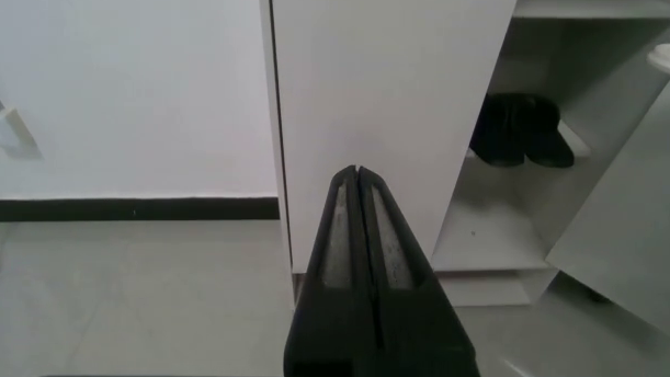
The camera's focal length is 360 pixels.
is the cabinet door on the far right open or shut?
open
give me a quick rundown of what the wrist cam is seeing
A white cabinet stands on a pale floor against a white wall with a dark baseboard. Its right side is open, showing a pair of black slippers on a shelf. The dark gripper fingers are in the foreground at the bottom centre.
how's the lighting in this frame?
dim and greyish, shadowy inside the cabinet
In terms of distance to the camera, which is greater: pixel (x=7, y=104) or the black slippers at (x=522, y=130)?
pixel (x=7, y=104)
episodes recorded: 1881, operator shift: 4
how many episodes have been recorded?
1881 episodes
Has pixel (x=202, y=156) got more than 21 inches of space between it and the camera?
yes
